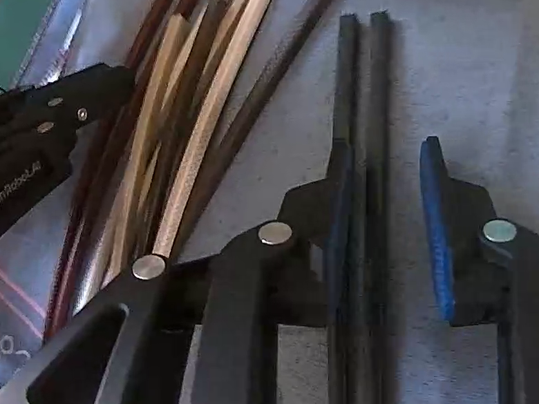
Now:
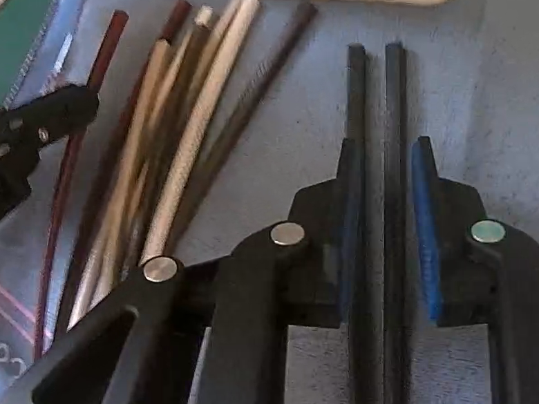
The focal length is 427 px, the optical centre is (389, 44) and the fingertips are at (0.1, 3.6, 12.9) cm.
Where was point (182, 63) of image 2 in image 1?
[197, 39]
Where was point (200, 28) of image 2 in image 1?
[216, 2]
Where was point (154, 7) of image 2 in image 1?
out of view
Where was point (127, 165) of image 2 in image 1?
[137, 149]
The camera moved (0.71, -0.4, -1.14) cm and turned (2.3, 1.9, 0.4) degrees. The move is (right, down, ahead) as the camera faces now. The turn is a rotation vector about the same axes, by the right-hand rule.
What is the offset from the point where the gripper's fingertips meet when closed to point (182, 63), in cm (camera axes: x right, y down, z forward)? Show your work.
Same point in image 1: (197, 39)
Lens distortion: too large to triangulate
Depth by eye ≈ 18.5 cm
Right of the camera ≈ -9.8 cm
Down from the camera ≈ 0.9 cm
Offset = (right, down, depth) − fingertips = (-9.8, 0.9, 18.5) − (0.1, 3.6, 12.9) = (-9.9, -2.7, 5.6) cm
Would the fingertips close on that exact spot? no
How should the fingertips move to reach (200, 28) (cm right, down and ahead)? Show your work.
Same point in image 1: (216, 2)
Lens distortion: too large to triangulate
Depth by eye ≈ 19.2 cm
Right of the camera ≈ -9.1 cm
Down from the camera ≈ -0.8 cm
Offset = (right, down, depth) − fingertips = (-9.1, -0.8, 19.2) − (0.1, 3.6, 12.9) = (-9.2, -4.4, 6.3) cm
Would the fingertips close on that exact spot? no
